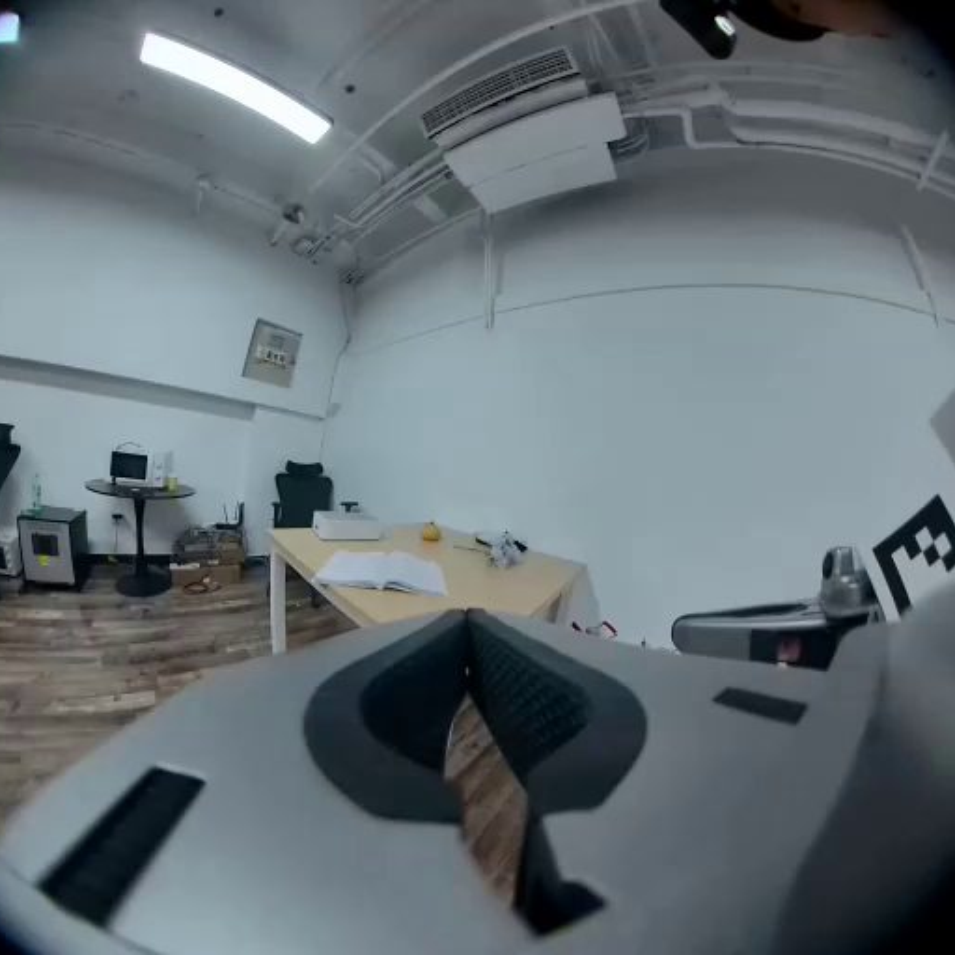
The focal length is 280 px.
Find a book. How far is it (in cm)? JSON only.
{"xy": [387, 575], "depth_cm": 75.0}
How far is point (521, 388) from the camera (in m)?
1.483
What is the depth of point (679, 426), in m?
1.009
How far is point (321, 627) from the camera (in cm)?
156.0
